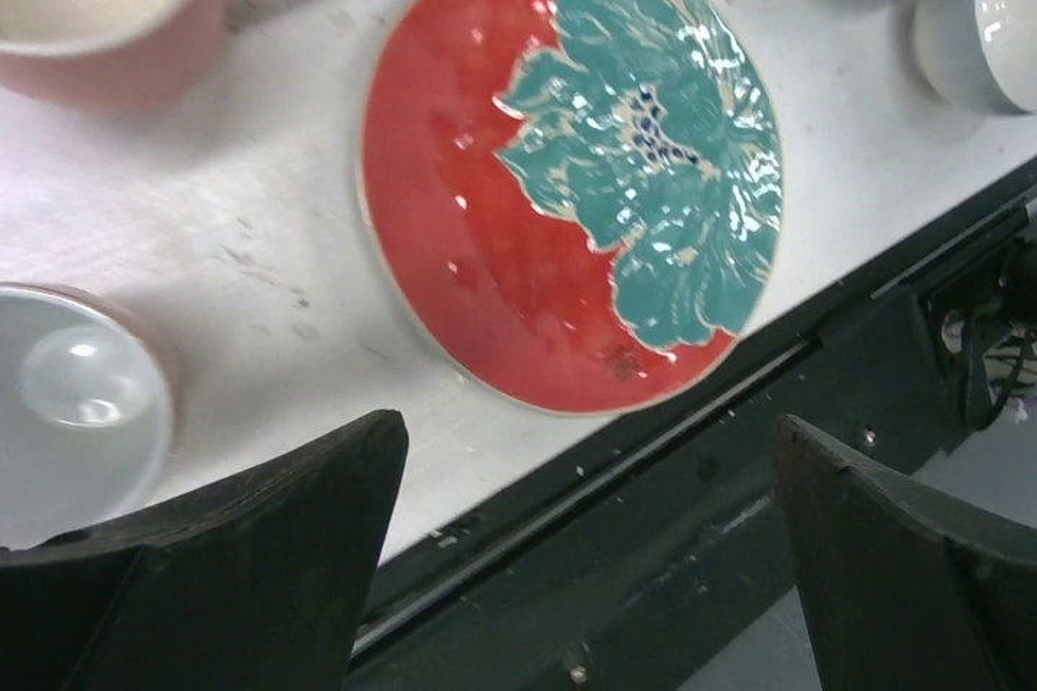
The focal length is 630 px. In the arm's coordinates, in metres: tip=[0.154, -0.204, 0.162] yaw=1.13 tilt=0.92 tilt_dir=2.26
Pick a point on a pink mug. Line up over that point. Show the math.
Pink mug: at (104, 53)
Where the gripper would land: (434, 364)
Offset right in the picture ~ -0.099 m
Offset up in the picture ~ 0.087 m
Picture right, in the arm's axes = (cos(yaw), sin(yaw)) = (cos(1.13), sin(1.13)) = (0.427, 0.904)
Picture up, in the arm's axes = (-sin(yaw), cos(yaw)) = (-0.904, 0.427)
Move = offset right * picture right + offset up * picture up = -0.099 * (0.427, 0.904) + 0.087 * (-0.904, 0.427) = (-0.121, -0.052) m
Goal = tip + move = (0.154, -0.204) + (-0.121, -0.052) = (0.033, -0.256) m
Distance to move = sqrt((-0.121)**2 + (-0.052)**2) = 0.132 m
Lined up to begin with (within 0.02 m)? 0.132 >= 0.02, so no
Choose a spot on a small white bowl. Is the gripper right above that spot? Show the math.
Small white bowl: at (1016, 46)
Where the gripper would land: (434, 364)
Offset right in the picture ~ 0.362 m
Offset up in the picture ~ 0.196 m
Picture right, in the arm's axes = (cos(yaw), sin(yaw)) = (cos(1.13), sin(1.13)) = (0.427, 0.904)
Picture up, in the arm's axes = (-sin(yaw), cos(yaw)) = (-0.904, 0.427)
Move = offset right * picture right + offset up * picture up = 0.362 * (0.427, 0.904) + 0.196 * (-0.904, 0.427) = (-0.023, 0.411) m
Goal = tip + move = (0.154, -0.204) + (-0.023, 0.411) = (0.131, 0.207) m
Distance to move = sqrt((-0.023)**2 + 0.411**2) = 0.412 m
Lined up (within 0.02 m)? 0.412 >= 0.02, so no
